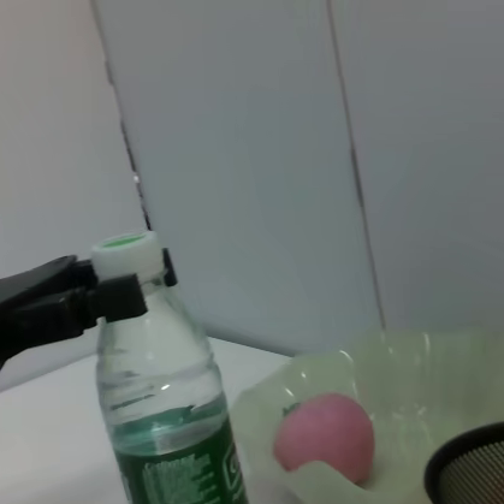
Prompt: depth check: the bottle vs the pale green fruit plate, which is farther
Reply in plain English.
Response: Of the bottle and the pale green fruit plate, the one with the larger depth is the pale green fruit plate.

Prompt: In the real world, how wide is the white cap? Reply in plain English.
Response: The span of the white cap from edge to edge is 3.5 centimetres.

Prompt: Distance of the white cap from the lens? Reply in plain English.
Response: The distance from the camera to the white cap is 36.9 centimetres.

